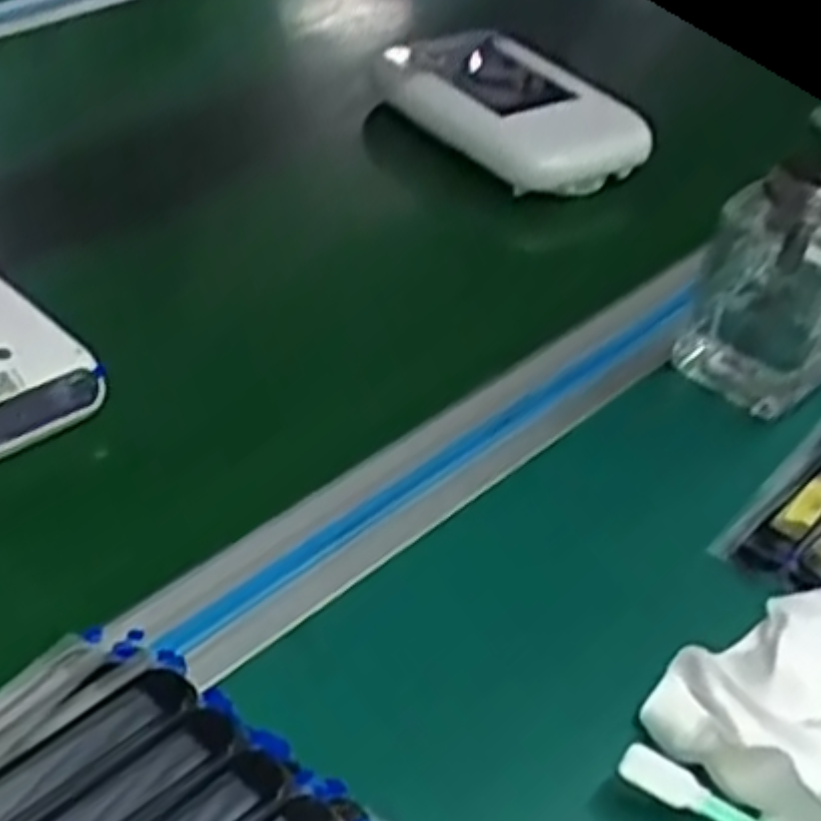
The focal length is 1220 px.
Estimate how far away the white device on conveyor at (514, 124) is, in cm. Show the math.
Edge pixels: (393, 46), (622, 179)
Actual size ≈ 14.4 cm
Size in pixels = √((622 − 393)² + (179 − 46)²) = 265 px
Depth = focal length × actual size ÷ size in pixels = 1220 × 14.4 ÷ 265 = 66.3 cm
